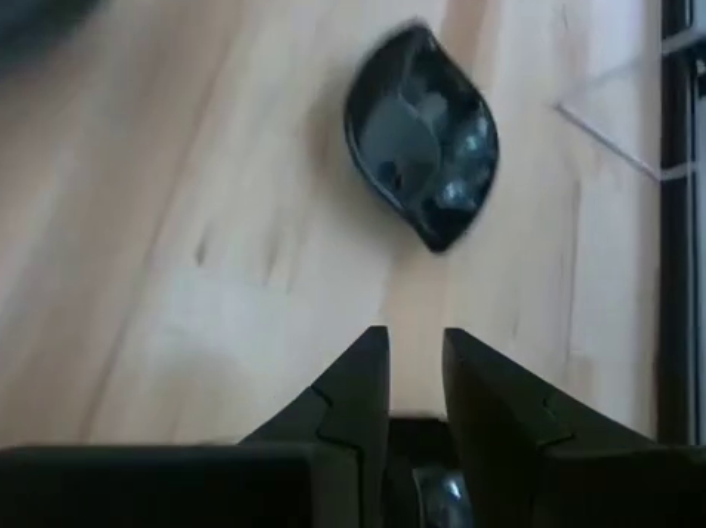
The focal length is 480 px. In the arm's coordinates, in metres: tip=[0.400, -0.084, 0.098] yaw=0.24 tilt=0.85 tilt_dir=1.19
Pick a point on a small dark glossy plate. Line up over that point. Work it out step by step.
Small dark glossy plate: at (421, 129)
Going straight down, the gripper lands at: (261, 371)
Error right in the picture ≈ 0.059 m
Error up in the picture ≈ 0.112 m
Picture right, in the arm's axes = (cos(yaw), sin(yaw)) = (cos(0.24), sin(0.24)) = (0.971, 0.238)
Picture up, in the arm's axes = (-sin(yaw), cos(yaw)) = (-0.238, 0.971)
Move = error right · picture right + error up · picture up = 0.059 · (0.971, 0.238) + 0.112 · (-0.238, 0.971) = (0.031, 0.123) m
Target = tip + move = (0.400, -0.084) + (0.031, 0.123) = (0.431, 0.039) m
Distance to move = √(0.031² + 0.123²) = 0.127 m
Lined up to begin with (within 0.02 m)? 0.127 ≥ 0.02, so no
